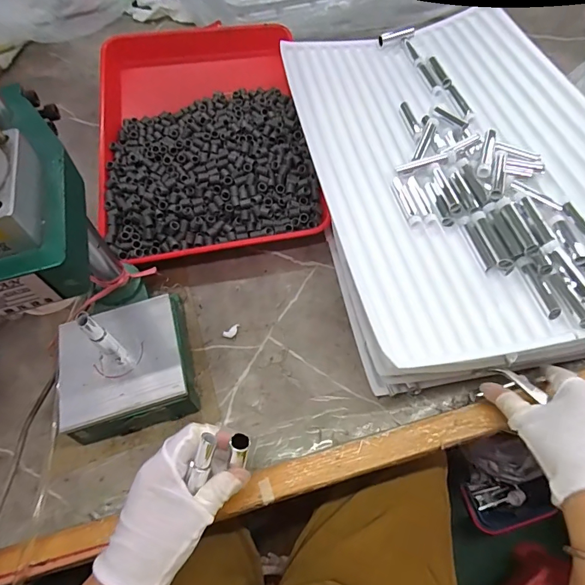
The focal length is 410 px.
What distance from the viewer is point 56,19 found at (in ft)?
2.62

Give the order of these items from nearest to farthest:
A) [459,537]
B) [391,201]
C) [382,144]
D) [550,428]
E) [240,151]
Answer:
[550,428] → [391,201] → [382,144] → [240,151] → [459,537]

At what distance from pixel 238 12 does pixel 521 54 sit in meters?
0.49

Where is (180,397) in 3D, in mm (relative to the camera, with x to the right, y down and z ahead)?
(-109, 102, 403)

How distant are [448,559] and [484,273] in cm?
32.8

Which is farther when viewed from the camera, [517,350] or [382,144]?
[382,144]

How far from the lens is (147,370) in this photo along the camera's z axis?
0.42m

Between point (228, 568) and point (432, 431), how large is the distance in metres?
0.28

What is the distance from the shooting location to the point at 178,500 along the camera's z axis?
30.6 centimetres

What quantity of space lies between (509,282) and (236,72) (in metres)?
0.55

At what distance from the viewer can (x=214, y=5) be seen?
77.3 centimetres

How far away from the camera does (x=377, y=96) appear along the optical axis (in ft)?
1.78

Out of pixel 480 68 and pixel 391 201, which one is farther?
pixel 480 68

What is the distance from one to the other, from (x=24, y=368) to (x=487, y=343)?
488 millimetres

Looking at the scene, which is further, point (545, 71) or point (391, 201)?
point (545, 71)

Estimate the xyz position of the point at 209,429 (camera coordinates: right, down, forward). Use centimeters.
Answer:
(-6.7, 11.2, 33.7)

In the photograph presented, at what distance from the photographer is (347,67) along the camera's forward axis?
1.908ft

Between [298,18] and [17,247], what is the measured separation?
2.457ft

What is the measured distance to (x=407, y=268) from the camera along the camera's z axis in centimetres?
40.3

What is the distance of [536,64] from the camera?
51.7 centimetres

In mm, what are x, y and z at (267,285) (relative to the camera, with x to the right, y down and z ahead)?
(-31, -9, 520)

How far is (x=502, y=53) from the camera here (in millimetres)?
543

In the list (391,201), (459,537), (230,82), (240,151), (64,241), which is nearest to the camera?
(64,241)
